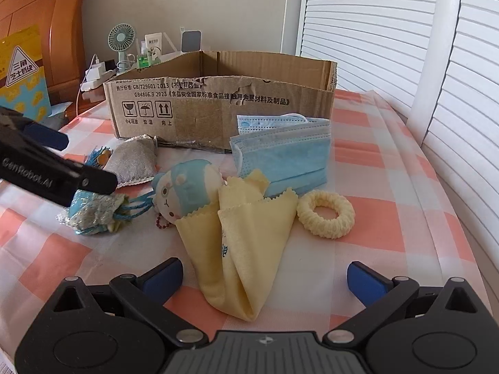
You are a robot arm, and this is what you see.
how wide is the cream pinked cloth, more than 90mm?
No.
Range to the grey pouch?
The grey pouch sits about 212mm away.
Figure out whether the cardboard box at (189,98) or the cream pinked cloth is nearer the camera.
The cream pinked cloth, it seems.
